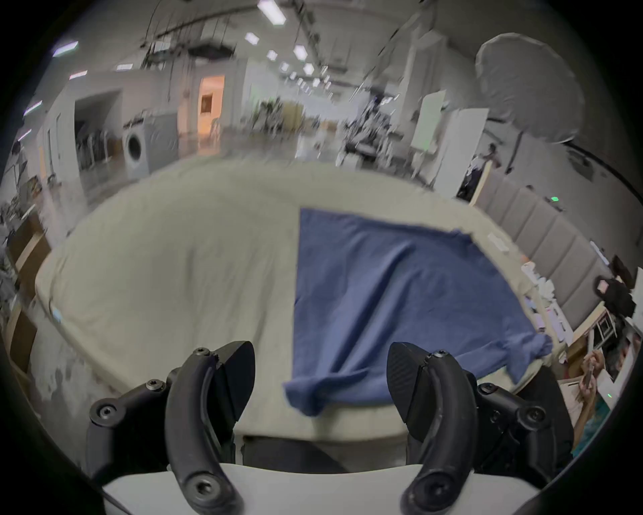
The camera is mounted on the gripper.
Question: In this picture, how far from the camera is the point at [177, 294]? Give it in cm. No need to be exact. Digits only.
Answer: 23

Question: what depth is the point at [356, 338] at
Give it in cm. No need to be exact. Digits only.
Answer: 24

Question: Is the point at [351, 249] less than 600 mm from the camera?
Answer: Yep

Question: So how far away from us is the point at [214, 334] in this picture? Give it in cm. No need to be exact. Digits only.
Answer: 20

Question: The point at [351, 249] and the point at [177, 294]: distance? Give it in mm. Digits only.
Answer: 320

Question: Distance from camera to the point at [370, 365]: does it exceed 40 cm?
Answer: Nope

